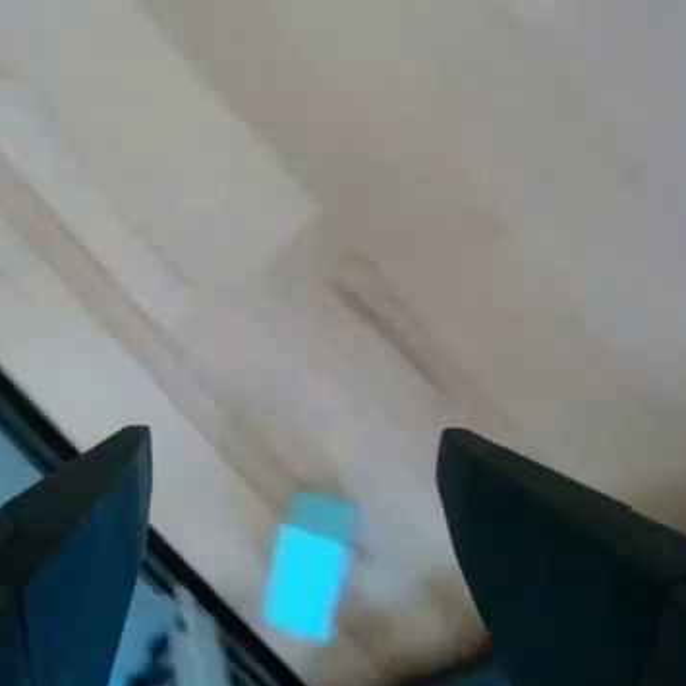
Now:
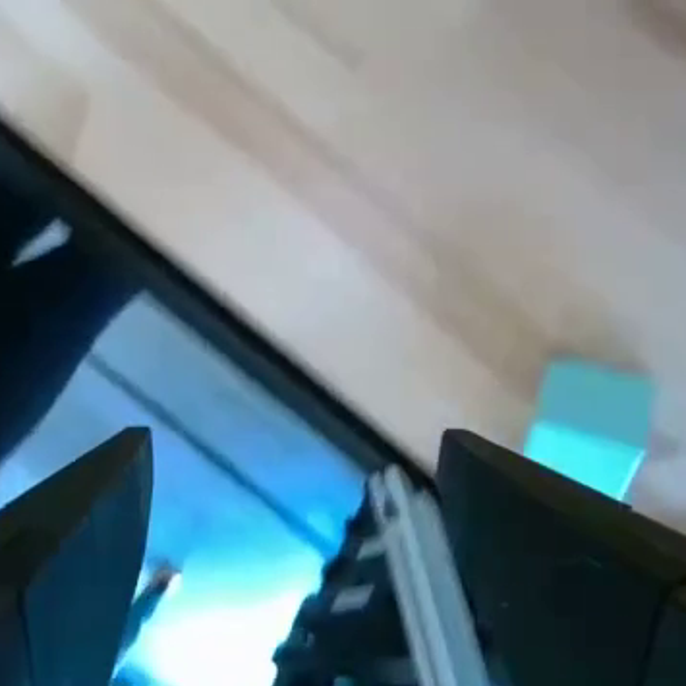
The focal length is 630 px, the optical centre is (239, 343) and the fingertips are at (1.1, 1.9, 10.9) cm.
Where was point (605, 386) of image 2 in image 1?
[330, 511]
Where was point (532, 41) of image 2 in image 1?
[293, 294]
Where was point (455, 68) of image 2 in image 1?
[252, 300]
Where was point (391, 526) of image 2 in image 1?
[180, 636]
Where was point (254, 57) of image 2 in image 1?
[127, 270]
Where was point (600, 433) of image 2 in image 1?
[325, 537]
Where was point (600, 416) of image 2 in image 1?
[326, 528]
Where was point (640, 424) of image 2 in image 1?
[352, 539]
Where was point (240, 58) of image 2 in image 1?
[118, 270]
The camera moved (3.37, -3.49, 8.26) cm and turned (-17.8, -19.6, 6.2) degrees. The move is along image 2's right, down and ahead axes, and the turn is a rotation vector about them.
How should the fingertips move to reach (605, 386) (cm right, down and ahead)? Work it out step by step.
Same point in image 1: (330, 511)
Lens distortion: small
Without the rotation = (330, 511) rotated by (17.8, 19.6, -6.2) degrees = (574, 293)
Shift in y = 293 − 386 = -93 px
Pixels from centre = 293 − 343 = -50 px
Depth = (focal length × move down − pixels from centre × move ahead) / shift = (630 × (-3.49) − (-50) × 8.26) / (-93) = (-2198.7 − (-413)) / (-93) = -1785.7 / (-93) = 19.2 cm
Right of the camera = (x − centre x) × depth / focal length = (605 − 239) × 19.2 / 630 = 11.2 cm
Down from the camera = (y − centre y) × depth / focal length = (386 − 343) × 19.2 / 630 = 1.3 cm
Offset = (right, down, depth) − fingertips = (11.2, 1.3, 19.2) − (1.1, 1.9, 10.9) = (10.1, -0.6, 8.3) cm
Would closing now pinch that exact spot? no
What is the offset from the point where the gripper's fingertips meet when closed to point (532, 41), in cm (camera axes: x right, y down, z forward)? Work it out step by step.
Same point in image 1: (293, 294)
Lens distortion: small, but the shift is too small to rely on once the turn is undone
Estimated depth ≈ 15.0 cm
Right of the camera ≈ 7.1 cm
Down from the camera ≈ -7.3 cm
Offset = (right, down, depth) − fingertips = (7.1, -7.3, 15.0) − (1.1, 1.9, 10.9) = (6.0, -9.2, 4.1) cm
Would closing now pinch that exact spot? no
